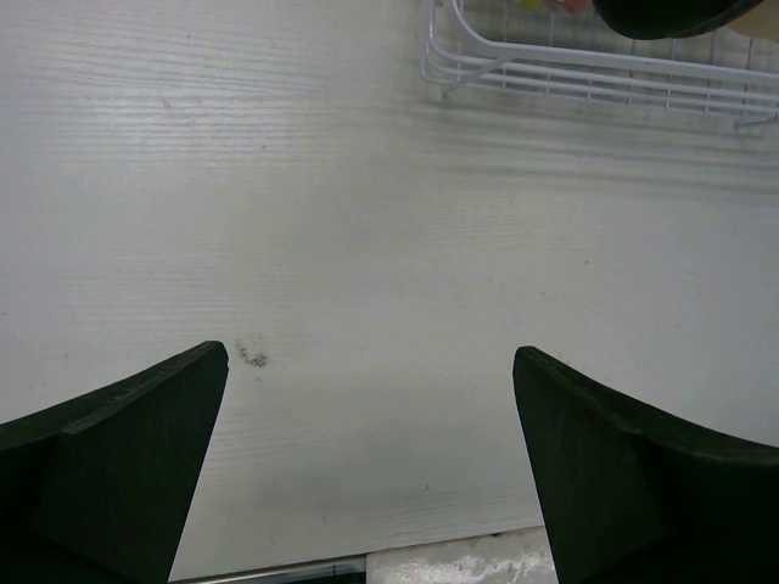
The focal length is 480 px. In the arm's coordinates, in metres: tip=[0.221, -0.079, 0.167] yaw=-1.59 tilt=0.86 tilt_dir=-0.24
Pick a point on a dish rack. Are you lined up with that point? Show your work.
Dish rack: at (482, 43)
Going straight down, the gripper lands at: (317, 314)
Error right in the picture ~ 0.056 m
Error up in the picture ~ 0.118 m
Picture right, in the arm's axes = (cos(yaw), sin(yaw)) = (cos(-1.59), sin(-1.59)) = (-0.019, -1.000)
Picture up, in the arm's axes = (-sin(yaw), cos(yaw)) = (1.000, -0.019)
Move = error right * picture right + error up * picture up = 0.056 * (-0.019, -1.000) + 0.118 * (1.000, -0.019) = (0.117, -0.058) m
Target = tip + move = (0.221, -0.079) + (0.117, -0.058) = (0.338, -0.137) m
Length of the move = sqrt(0.117**2 + (-0.058)**2) = 0.131 m
Lined up (within 0.02 m)? 0.131 >= 0.02, so no
